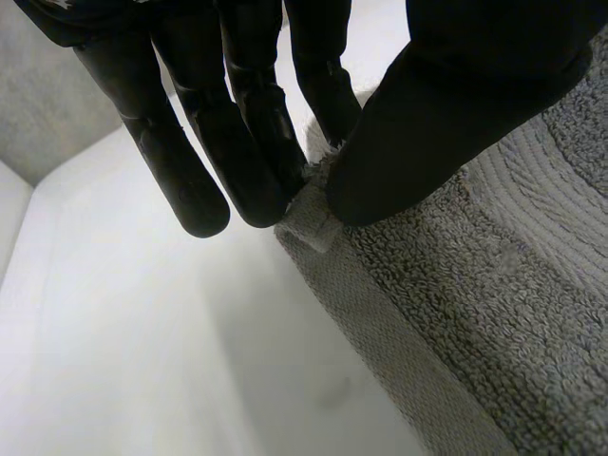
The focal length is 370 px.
**Tell me the distance from the viewpoint to the point at [240, 436].**
0.170 metres.

**Okay, how far behind the point at [330, 350] does the point at [50, 114] sit?**
0.370 metres.

**Who's farther from the camera here, the point at [200, 353] or the point at [15, 128]?**
The point at [15, 128].

